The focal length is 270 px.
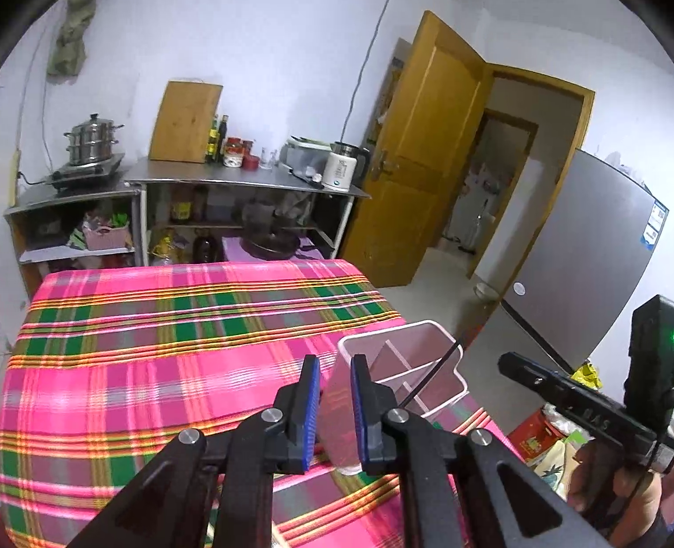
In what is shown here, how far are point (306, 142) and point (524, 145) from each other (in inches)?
106.25

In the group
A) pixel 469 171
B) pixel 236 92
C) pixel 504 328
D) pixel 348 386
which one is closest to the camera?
pixel 348 386

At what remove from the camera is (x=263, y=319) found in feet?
1.446

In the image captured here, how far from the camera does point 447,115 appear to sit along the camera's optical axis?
144.5 centimetres

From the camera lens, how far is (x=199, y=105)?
1.071m

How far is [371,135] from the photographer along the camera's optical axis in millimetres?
1644

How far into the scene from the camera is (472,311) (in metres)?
2.263

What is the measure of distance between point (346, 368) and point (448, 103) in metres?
1.793

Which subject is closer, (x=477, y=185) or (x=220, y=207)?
(x=220, y=207)

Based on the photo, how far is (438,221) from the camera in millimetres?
2003

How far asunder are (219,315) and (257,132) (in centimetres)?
131.5

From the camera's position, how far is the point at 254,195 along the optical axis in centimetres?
146.4

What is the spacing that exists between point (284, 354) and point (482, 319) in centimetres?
232.0

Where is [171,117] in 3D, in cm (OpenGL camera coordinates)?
(-84.6, 82.5, -103.6)

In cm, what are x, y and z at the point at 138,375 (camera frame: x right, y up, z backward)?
(-26.4, -12.8, -27.1)

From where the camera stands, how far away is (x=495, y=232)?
2661 millimetres

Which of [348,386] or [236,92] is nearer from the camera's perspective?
[348,386]

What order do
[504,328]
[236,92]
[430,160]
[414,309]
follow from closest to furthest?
[504,328], [236,92], [430,160], [414,309]

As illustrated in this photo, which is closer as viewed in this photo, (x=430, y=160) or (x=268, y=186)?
(x=268, y=186)

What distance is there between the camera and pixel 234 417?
0.910 feet

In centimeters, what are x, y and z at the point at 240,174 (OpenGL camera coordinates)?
(-45.3, 47.3, -116.8)

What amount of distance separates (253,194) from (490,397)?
165.8cm

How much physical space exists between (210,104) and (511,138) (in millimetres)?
3212
